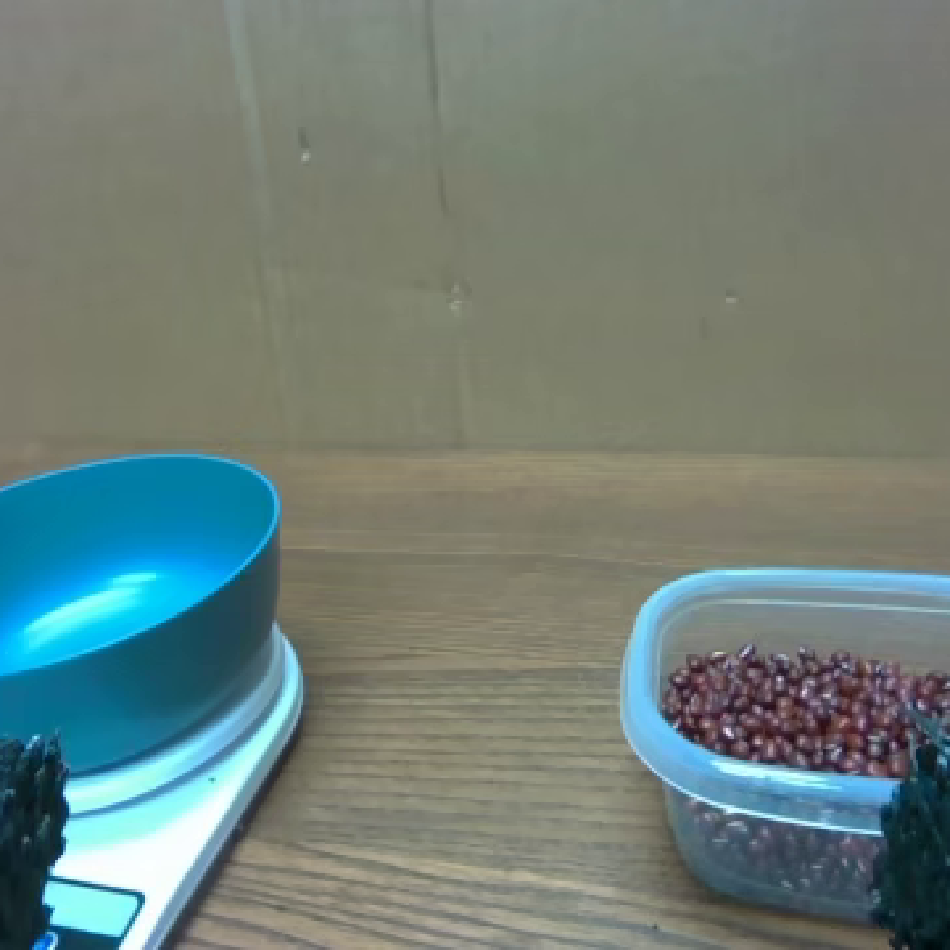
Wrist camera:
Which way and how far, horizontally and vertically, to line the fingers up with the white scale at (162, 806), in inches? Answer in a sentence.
The lateral and vertical move bringing the gripper in line with the white scale is 4.8 in left and 6.8 in down.
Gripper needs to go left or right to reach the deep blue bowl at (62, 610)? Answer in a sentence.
In the photo, the deep blue bowl at (62, 610) is found to the left of the gripper.
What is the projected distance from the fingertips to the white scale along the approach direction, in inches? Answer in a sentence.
Projected onto the approach axis, the distance from the fingertips to the white scale comes to 6.4 in.
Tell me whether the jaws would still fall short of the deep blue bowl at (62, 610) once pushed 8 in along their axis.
yes
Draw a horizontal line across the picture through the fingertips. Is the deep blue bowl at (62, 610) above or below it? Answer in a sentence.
In the picture, the deep blue bowl at (62, 610) is above the fingertips.
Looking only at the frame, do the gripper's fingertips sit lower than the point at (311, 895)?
No.
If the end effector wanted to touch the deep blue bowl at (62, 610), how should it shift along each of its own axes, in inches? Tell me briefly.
It's 8.0 in left, 6.2 in down and 10.5 in forward.
